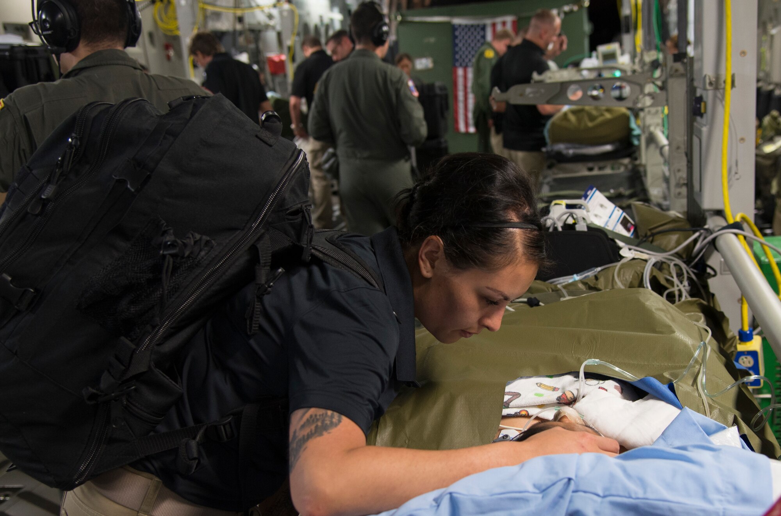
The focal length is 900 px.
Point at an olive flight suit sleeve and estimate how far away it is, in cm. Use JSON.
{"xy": [409, 112], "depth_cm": 430.3}
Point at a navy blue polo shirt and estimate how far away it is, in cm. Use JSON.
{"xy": [293, 363], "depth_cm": 147.4}
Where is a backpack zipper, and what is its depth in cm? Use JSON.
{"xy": [225, 258], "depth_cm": 151.2}
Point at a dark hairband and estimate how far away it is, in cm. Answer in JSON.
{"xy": [507, 225], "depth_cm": 160.5}
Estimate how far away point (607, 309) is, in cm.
217.5
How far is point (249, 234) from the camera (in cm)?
151.9
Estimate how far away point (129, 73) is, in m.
2.435
